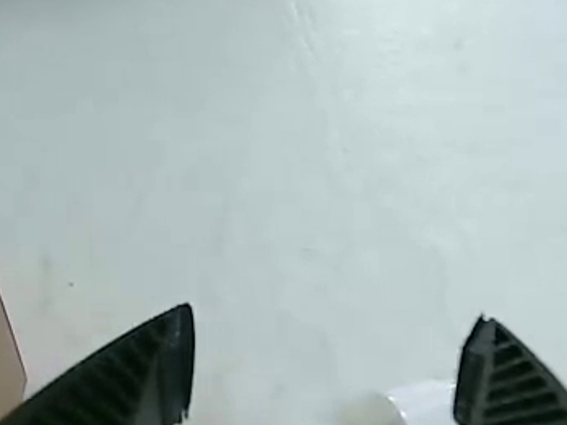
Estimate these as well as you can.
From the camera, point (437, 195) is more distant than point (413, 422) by 7.5 cm.
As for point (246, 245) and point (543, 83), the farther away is point (543, 83).
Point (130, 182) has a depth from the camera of 28.2 cm.
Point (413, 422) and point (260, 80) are 17.7 cm apart.
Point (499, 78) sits 34.6 cm from the camera.
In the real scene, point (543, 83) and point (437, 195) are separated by 9.8 cm, point to point.
